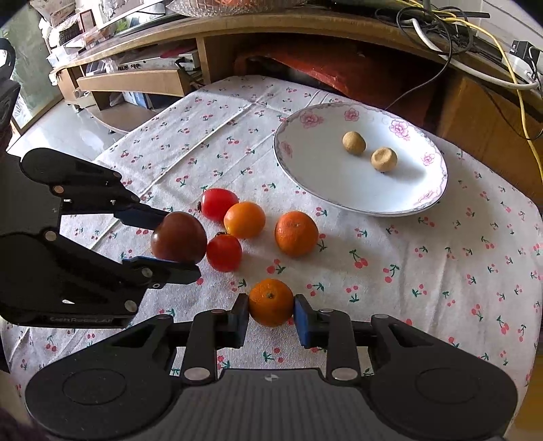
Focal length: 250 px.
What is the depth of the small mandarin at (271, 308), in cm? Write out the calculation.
Actual size ≈ 2.8 cm
Endpoints: (271, 278), (271, 327)
Apparent size = 327 - 278 = 49 px
Distance = focal length × actual size / apparent size = 250 × 2.8 / 49 = 14.3 cm
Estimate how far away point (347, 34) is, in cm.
22.2
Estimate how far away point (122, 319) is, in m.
0.109
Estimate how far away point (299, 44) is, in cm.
35.2
